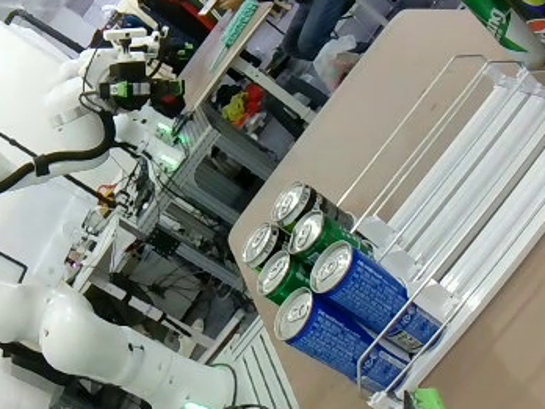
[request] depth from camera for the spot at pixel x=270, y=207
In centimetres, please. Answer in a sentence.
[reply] From where the picture was taken, the spot at pixel x=270, y=207 is about 106.4 cm away.
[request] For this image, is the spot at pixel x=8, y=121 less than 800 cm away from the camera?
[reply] yes
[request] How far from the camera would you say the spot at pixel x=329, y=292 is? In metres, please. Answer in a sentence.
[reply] From the lens, the spot at pixel x=329, y=292 is about 0.469 m away.
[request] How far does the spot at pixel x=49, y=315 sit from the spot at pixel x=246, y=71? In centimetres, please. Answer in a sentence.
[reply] The vector from the spot at pixel x=246, y=71 to the spot at pixel x=49, y=315 has a length of 204.4 cm.
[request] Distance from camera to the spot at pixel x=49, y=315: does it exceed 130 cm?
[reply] no
